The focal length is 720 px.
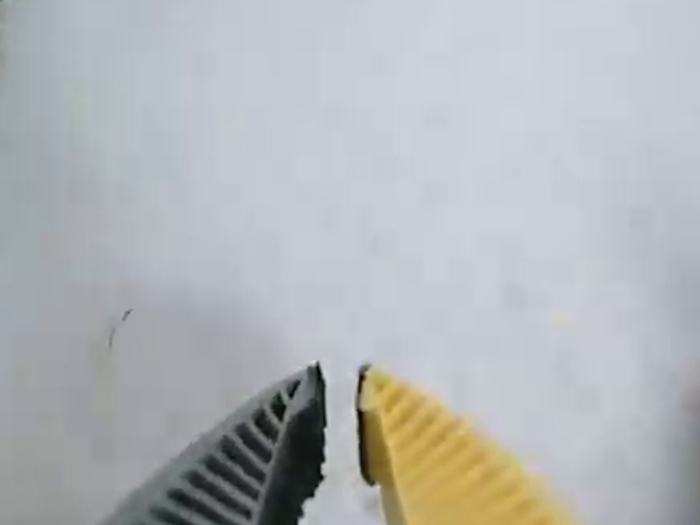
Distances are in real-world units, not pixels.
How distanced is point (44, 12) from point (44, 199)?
3.37 inches

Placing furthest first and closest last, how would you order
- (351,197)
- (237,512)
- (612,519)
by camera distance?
(351,197) > (612,519) > (237,512)

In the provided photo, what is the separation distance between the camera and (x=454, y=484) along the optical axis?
3.91 inches

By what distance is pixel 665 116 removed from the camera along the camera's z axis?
0.848 feet

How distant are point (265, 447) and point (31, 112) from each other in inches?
7.69

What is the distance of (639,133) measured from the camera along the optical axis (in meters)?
0.26

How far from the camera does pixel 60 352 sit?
21.4 cm

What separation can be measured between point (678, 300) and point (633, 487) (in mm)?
62

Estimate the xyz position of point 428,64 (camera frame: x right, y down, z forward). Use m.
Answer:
(0.029, -0.074, 0.269)

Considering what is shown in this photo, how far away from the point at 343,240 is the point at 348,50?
3.26 inches

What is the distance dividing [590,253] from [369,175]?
0.08 meters

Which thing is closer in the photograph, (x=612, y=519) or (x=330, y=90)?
(x=612, y=519)

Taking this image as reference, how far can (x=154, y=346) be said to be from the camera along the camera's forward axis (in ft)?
0.70

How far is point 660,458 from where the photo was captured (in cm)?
19.9

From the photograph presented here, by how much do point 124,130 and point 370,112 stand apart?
0.09 metres

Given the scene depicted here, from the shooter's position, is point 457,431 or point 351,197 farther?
point 351,197

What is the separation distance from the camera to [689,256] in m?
0.23

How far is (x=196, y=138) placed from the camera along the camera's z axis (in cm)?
25.2

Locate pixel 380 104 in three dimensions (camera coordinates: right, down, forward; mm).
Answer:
(11, -57, 260)

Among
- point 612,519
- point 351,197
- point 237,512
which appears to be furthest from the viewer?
point 351,197

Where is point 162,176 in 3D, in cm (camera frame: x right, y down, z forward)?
(-6.3, -2.9, 24.4)

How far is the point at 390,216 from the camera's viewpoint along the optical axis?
0.24 metres

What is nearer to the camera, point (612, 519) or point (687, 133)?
point (612, 519)
